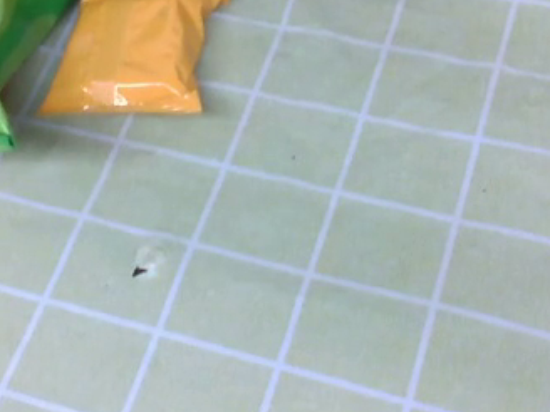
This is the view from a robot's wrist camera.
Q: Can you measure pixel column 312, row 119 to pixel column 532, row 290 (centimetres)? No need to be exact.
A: 12 cm
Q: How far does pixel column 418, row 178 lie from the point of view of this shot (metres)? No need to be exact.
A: 0.42 m
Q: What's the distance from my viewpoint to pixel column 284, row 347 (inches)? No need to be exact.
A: 15 in
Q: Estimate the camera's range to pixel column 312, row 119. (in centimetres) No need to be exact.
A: 44 cm
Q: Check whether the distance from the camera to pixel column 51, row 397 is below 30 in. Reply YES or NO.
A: YES
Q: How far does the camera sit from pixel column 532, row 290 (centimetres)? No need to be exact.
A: 39 cm
